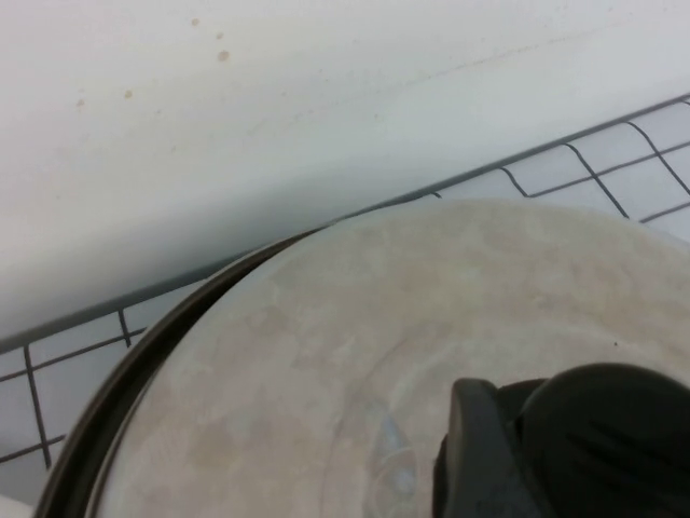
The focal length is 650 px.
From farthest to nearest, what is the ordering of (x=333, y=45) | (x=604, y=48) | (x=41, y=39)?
(x=604, y=48) > (x=333, y=45) > (x=41, y=39)

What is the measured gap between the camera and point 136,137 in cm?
30.9

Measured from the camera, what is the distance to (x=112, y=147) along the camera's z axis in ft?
1.010

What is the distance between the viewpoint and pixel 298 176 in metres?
0.377

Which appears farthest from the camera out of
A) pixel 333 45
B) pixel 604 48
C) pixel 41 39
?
pixel 604 48

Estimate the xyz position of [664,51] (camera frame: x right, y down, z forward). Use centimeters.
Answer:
(21.2, -14.2, 43.0)

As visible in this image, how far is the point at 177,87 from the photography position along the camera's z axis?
0.299 m

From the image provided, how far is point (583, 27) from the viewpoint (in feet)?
1.238

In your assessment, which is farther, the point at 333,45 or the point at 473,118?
the point at 473,118

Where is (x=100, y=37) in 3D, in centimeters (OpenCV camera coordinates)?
(-9.6, -9.2, 26.2)

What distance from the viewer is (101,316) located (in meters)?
0.357

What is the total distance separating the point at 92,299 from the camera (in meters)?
0.365

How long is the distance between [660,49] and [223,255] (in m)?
0.311

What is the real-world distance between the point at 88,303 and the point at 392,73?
0.682ft

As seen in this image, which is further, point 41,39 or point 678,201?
point 678,201

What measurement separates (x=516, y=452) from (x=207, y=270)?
0.327 m

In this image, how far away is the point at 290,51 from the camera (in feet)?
1.011

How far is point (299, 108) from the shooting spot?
1.103 ft

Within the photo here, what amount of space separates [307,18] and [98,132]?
108mm

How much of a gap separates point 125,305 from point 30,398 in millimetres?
68

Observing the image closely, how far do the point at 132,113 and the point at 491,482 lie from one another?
265mm

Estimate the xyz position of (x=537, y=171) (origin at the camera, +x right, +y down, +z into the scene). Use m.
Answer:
(0.132, -0.065, 0.440)
